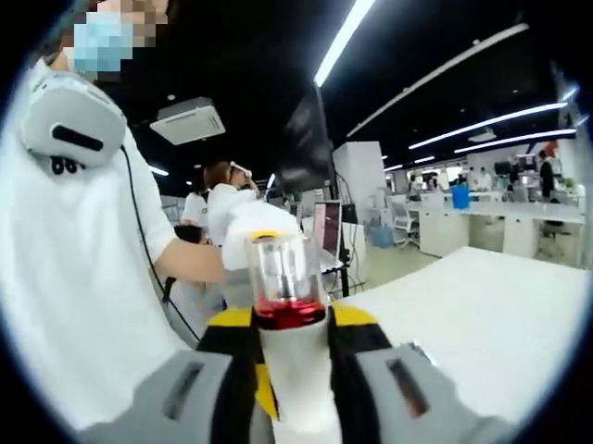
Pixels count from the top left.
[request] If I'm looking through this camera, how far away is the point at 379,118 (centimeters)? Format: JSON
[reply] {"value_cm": 344.2}
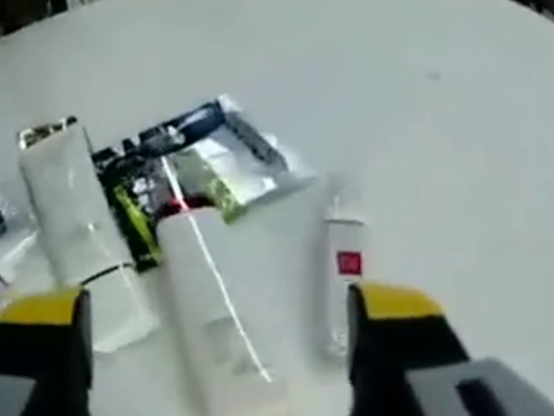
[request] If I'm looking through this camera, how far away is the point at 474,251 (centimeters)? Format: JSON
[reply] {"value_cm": 25.2}
